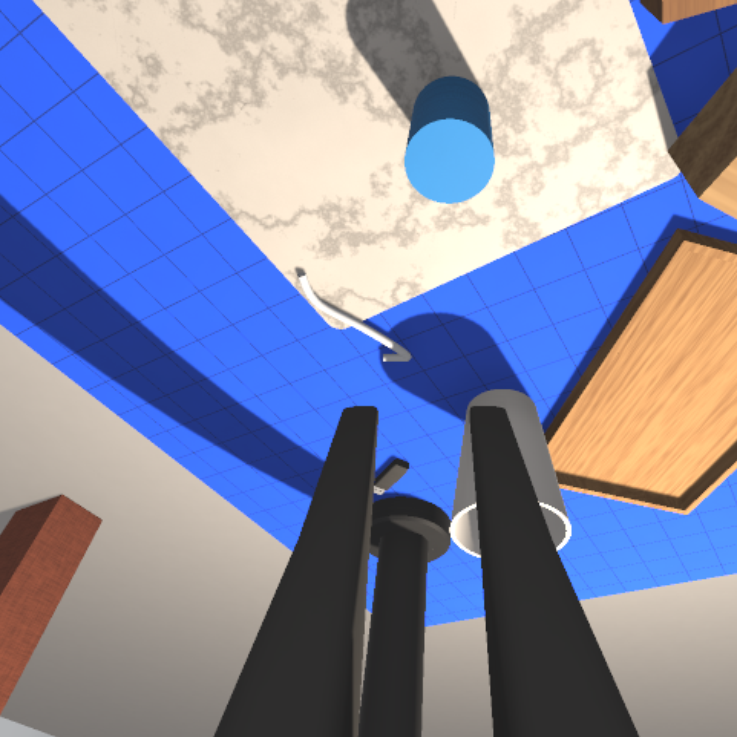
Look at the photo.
<question>How far are the fingers' ends from the surface at 389,26? I need it in m. Use a full sentence.</question>
<answer>The gap between the jaw tips and the surface at 389,26 is about 0.239 m.</answer>
<question>Under 0.6 m from my fingertips to the tray near 697,373? True or false?</question>
<answer>true</answer>
<question>Would a 0.1 m advance of the TCP along its approach vector fall short of the plug near 389,475? True or false?</question>
<answer>true</answer>
